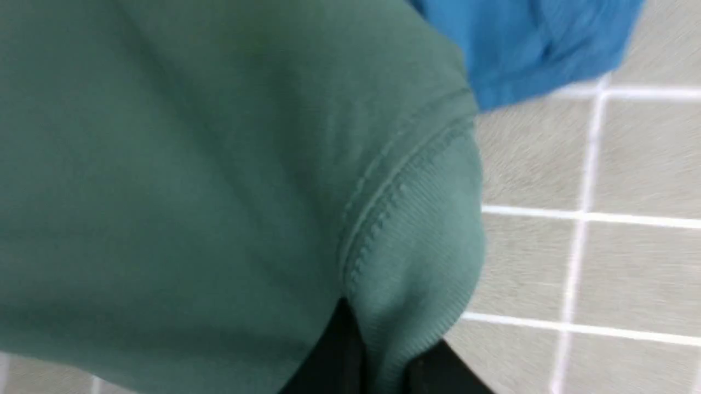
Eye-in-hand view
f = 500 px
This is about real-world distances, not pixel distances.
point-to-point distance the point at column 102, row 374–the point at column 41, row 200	0.071m
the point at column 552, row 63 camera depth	0.155m
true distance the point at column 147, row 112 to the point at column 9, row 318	0.102m
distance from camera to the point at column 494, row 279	0.176m
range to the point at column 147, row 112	0.174m
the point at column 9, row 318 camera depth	0.195m
